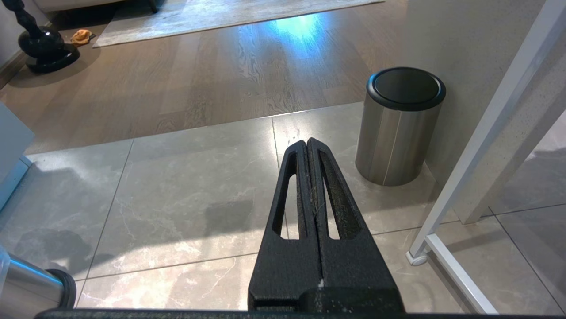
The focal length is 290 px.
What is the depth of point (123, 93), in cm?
140.8
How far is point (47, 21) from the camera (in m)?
2.146
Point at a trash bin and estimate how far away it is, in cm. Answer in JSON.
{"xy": [405, 94], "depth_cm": 73.3}
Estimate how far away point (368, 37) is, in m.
1.488
